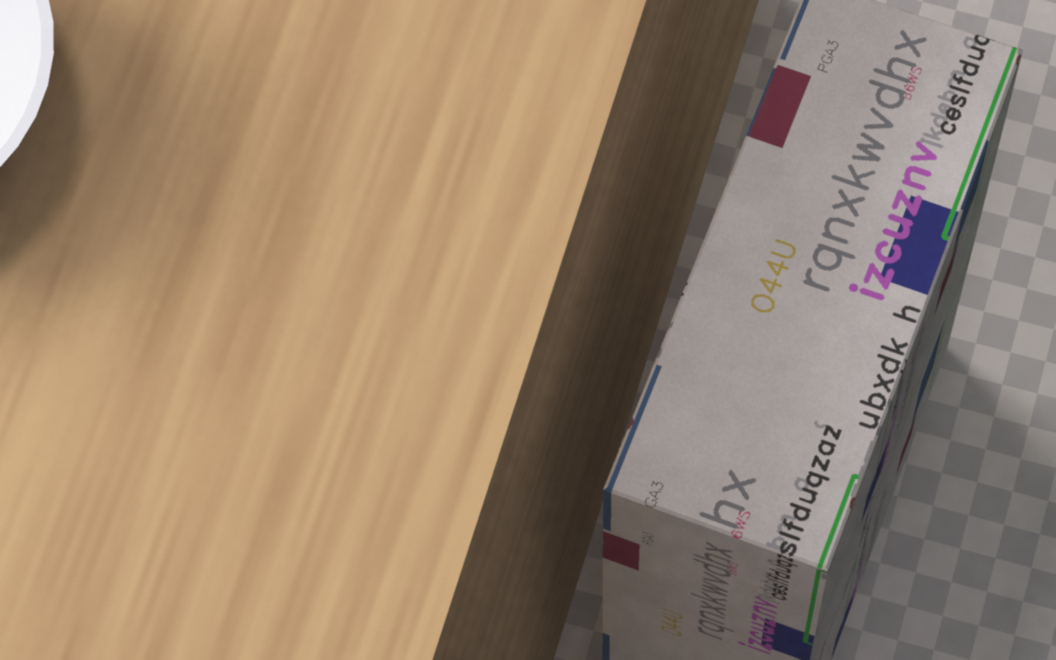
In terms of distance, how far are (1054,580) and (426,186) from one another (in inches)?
13.19

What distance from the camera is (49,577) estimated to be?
80.8 centimetres

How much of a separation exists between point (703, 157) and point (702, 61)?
91 millimetres

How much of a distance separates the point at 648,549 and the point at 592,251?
81 millimetres

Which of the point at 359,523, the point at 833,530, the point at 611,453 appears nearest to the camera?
the point at 359,523

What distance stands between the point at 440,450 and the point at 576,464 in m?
0.181

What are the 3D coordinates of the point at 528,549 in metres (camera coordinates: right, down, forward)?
(0.000, 0.059, 0.934)

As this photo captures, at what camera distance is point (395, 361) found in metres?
0.827

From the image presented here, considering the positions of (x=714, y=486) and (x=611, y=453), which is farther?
(x=611, y=453)

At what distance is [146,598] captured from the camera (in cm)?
80.6

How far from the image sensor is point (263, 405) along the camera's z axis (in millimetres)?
823

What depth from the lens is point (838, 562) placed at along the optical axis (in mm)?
911

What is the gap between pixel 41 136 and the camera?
0.850 meters

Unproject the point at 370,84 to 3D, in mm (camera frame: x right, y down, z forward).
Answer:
(-39, -60, 854)

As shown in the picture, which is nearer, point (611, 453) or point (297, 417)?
point (297, 417)

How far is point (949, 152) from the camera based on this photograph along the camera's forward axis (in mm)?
912

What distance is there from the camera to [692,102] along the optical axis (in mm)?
1045

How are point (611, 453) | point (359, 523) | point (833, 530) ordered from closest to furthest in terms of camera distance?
point (359, 523) < point (833, 530) < point (611, 453)

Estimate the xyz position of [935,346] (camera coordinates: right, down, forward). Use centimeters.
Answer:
(12.2, 0.5, 103.6)

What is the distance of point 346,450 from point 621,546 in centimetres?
12.2

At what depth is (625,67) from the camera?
33.75 inches

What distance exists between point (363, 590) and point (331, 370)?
5.6 centimetres
